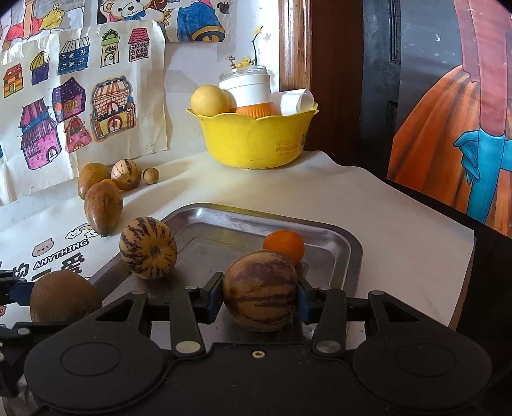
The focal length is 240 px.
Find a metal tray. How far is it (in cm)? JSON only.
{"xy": [212, 234], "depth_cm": 24.1}
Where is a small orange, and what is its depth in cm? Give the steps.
Pixel: (285, 242)
Endpoints: (268, 235), (304, 253)
Size in the image = √((304 - 268)² + (253 - 235)²) = 40 px
Actual size ≈ 3.3 cm
Depth = focal length × actual size / size in the image = 240 × 3.3 / 40 = 19.8 cm
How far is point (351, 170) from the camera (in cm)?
37.7
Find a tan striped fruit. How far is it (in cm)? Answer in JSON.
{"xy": [148, 250], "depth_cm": 16.8}
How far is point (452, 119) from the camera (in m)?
0.37
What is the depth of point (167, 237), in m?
0.18
